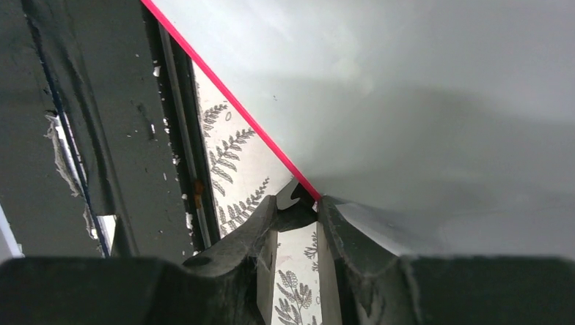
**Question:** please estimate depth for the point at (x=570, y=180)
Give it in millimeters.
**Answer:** 160 mm

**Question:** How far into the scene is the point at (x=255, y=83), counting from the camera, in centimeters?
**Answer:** 16.5 cm

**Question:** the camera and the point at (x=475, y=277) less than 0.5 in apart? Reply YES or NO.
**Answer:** NO

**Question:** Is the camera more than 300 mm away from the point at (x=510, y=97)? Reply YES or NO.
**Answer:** NO

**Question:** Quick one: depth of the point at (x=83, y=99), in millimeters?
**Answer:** 178 mm

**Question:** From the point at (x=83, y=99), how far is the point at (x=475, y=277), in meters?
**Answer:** 0.203 m

